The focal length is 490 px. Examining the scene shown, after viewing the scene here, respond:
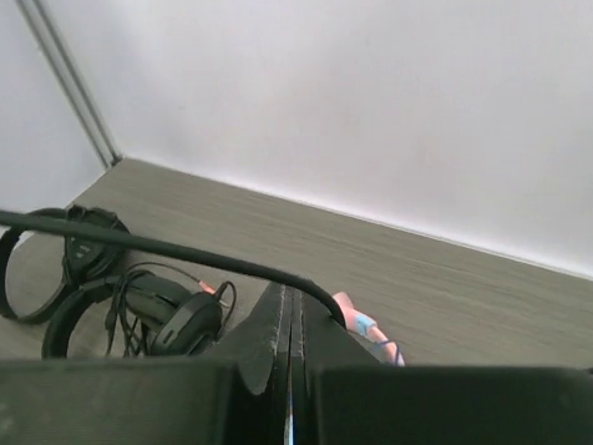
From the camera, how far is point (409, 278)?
0.551 meters

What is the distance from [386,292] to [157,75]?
16.93 inches

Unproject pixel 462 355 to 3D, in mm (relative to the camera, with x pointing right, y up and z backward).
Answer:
(163, -131, -471)

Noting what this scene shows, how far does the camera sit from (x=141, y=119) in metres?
0.766

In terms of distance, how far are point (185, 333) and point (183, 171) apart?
369mm

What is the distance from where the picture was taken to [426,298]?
0.528 m

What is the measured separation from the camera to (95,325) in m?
0.575

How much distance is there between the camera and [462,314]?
50.5 cm

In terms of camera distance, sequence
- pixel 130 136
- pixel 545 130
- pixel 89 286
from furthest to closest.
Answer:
1. pixel 130 136
2. pixel 89 286
3. pixel 545 130

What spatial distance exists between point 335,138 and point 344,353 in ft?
1.694

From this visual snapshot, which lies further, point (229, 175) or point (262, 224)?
point (229, 175)

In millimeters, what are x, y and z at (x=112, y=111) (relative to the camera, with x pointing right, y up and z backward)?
(-297, 179, -794)

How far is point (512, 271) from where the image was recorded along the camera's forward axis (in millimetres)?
534

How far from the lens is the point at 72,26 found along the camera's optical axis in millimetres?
708

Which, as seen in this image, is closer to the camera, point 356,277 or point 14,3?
point 356,277

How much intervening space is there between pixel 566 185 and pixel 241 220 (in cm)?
39.6

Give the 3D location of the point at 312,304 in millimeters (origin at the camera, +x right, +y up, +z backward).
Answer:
(4, -20, -120)

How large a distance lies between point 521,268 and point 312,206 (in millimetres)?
274

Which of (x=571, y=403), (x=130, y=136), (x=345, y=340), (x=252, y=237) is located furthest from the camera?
(x=130, y=136)

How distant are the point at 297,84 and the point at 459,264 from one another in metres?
0.278

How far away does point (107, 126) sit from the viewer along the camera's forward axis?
2.722ft

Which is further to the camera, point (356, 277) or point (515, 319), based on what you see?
point (356, 277)

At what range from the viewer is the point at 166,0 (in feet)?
1.923
